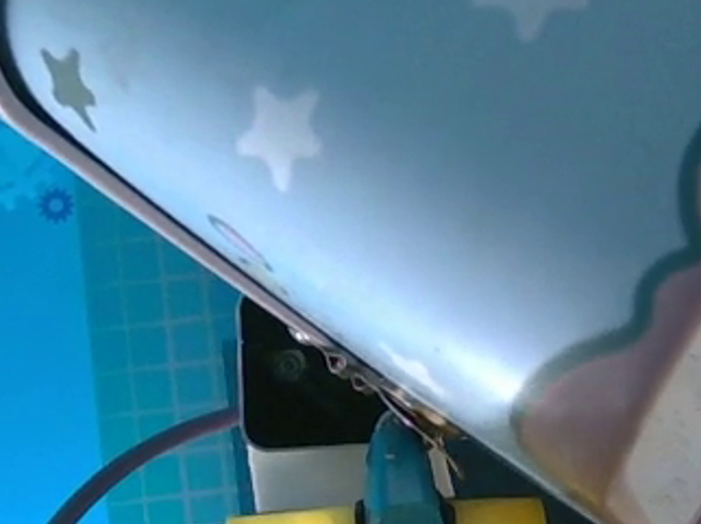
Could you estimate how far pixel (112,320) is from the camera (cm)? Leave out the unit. 76.8
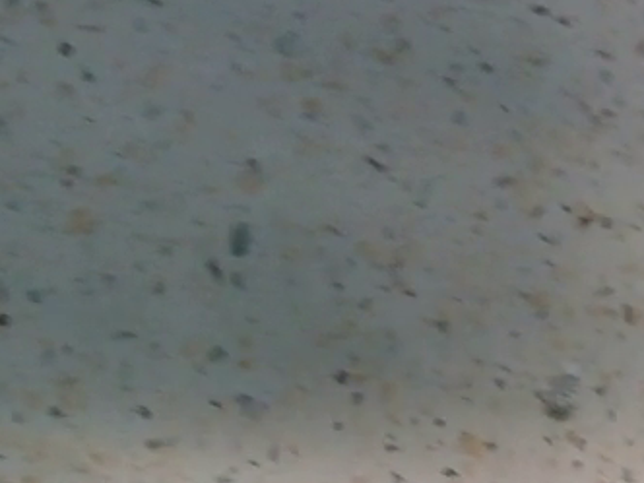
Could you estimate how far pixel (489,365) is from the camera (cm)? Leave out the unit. 13.3
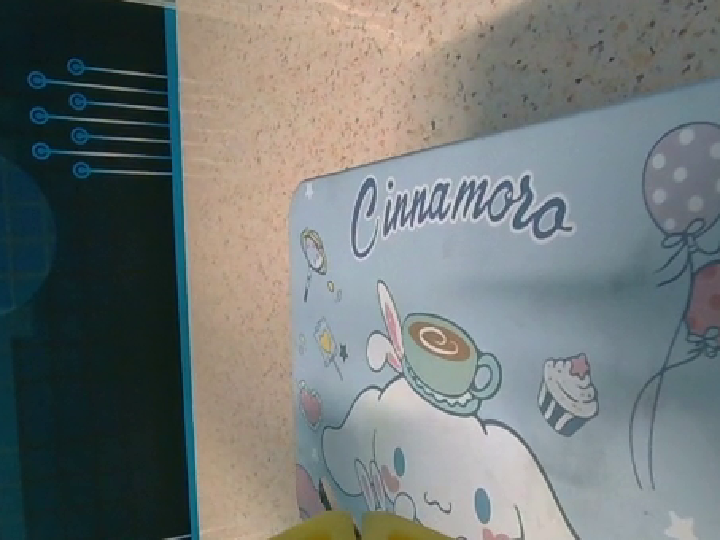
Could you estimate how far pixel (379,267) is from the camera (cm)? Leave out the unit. 17.7
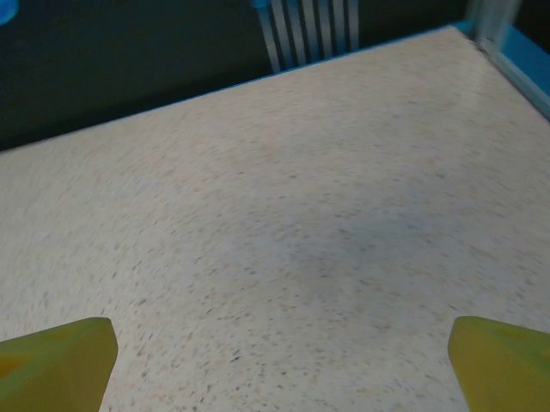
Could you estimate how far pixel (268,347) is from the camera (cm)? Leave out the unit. 24.9
